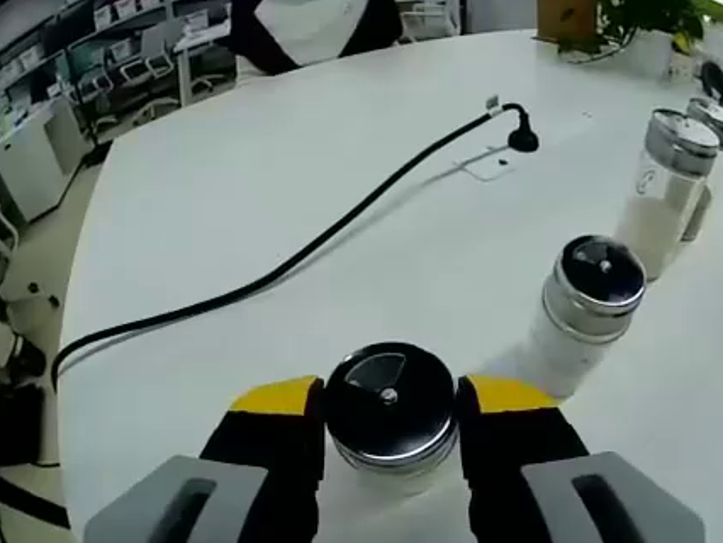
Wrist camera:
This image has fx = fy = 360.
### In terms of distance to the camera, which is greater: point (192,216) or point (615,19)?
Point (615,19).

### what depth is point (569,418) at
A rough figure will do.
17 cm.

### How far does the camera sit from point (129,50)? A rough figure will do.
313 cm.

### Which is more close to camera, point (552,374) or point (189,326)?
Point (552,374).

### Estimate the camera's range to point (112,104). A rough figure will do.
307 cm.

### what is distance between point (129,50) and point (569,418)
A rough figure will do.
509 cm.

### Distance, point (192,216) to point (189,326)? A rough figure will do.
15 cm.

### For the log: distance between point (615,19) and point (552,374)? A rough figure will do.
89 cm.

